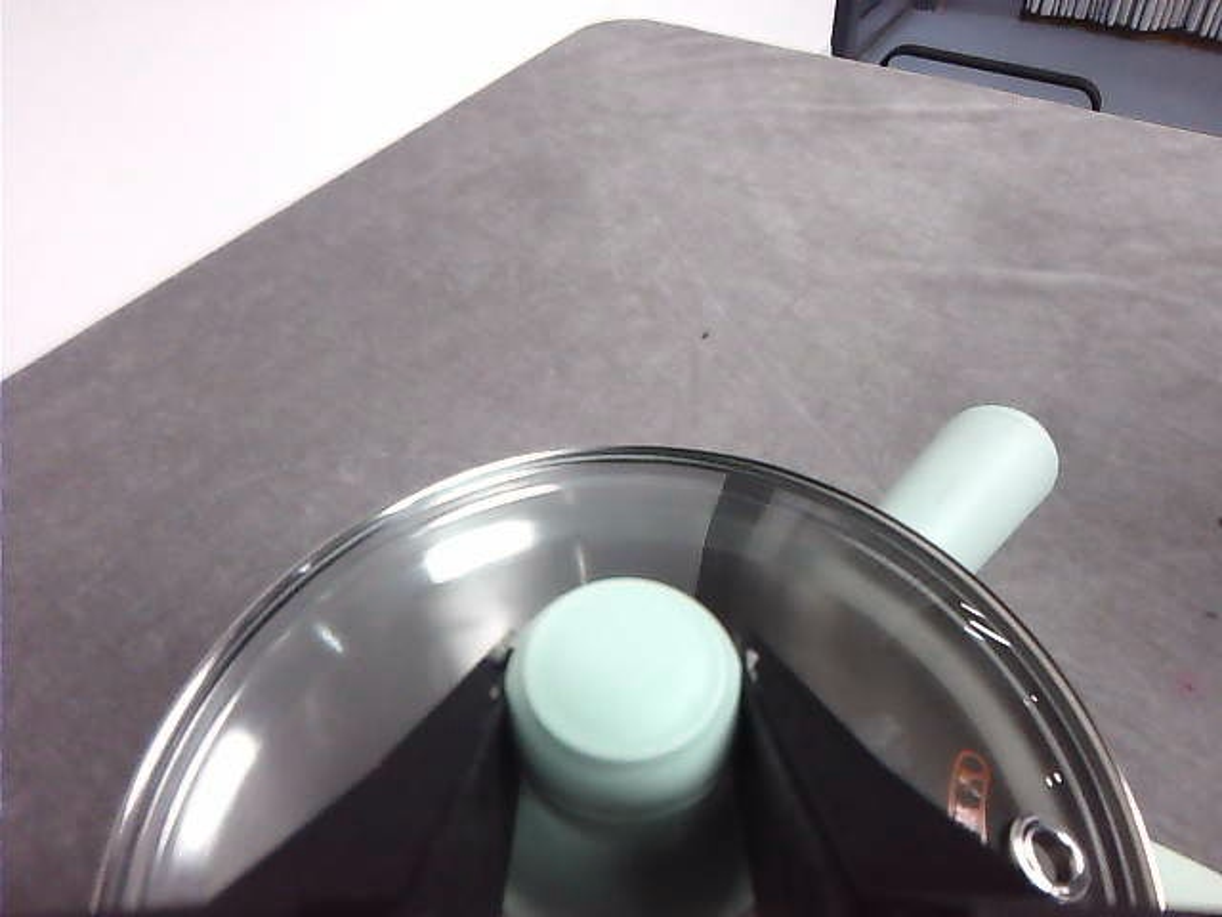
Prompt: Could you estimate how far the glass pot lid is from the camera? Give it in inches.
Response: 6.4 inches.

